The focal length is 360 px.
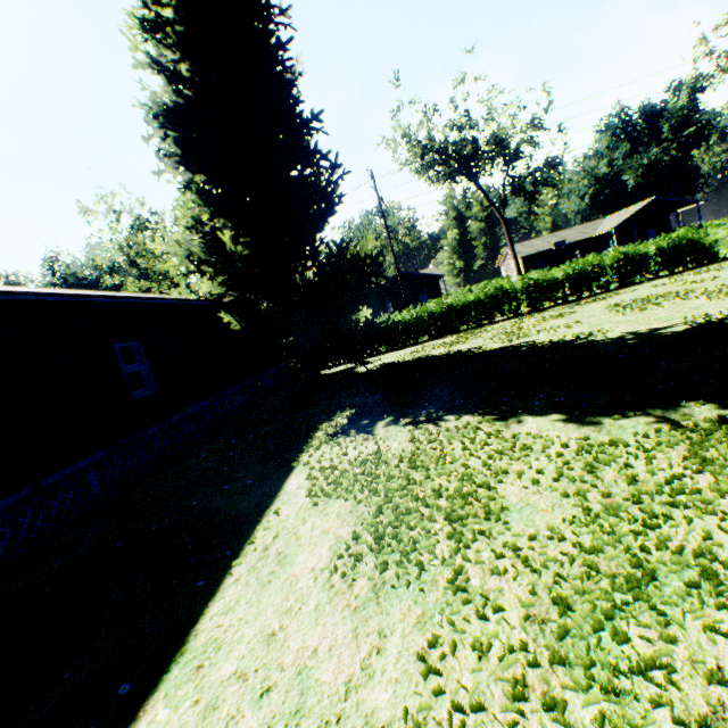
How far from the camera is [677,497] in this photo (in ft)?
11.3

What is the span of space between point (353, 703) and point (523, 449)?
12.3ft

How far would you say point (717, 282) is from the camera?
45.3 ft

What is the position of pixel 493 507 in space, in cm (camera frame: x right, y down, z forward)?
(141, 158, 398)

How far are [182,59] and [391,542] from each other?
15667 mm

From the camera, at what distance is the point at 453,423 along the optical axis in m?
7.01

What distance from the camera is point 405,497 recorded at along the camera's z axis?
4758 mm

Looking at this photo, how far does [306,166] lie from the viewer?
42.5ft

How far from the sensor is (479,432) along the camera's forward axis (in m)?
6.08

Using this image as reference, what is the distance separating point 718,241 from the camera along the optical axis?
19.5 meters

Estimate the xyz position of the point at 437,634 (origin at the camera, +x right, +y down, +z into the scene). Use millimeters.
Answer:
(544, 2005, 2701)

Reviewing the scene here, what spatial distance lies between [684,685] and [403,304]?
5067 centimetres

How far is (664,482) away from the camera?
3.64 meters

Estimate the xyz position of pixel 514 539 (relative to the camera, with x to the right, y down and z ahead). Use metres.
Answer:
(1.41, 1.65, 3.41)

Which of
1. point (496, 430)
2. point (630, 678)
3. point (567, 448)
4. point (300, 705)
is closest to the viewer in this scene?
point (630, 678)

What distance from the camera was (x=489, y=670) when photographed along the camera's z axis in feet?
7.82

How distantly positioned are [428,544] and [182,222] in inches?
518

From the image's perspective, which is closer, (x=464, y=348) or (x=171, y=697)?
(x=171, y=697)

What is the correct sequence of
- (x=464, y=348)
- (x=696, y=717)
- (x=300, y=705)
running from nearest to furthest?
1. (x=696, y=717)
2. (x=300, y=705)
3. (x=464, y=348)

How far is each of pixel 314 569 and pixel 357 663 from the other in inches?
51.2

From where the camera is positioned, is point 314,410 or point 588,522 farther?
point 314,410

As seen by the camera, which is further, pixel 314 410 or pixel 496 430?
pixel 314 410

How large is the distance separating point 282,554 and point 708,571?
3.91m
